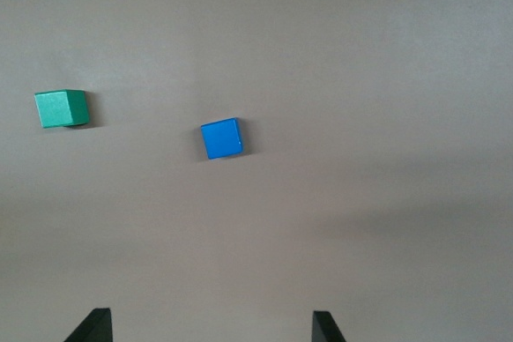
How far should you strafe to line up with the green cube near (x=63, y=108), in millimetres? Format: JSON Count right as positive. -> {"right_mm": -236}
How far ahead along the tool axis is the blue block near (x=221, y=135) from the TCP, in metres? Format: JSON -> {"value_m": 0.333}
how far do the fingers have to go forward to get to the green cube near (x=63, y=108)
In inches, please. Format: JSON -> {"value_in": 13.4}
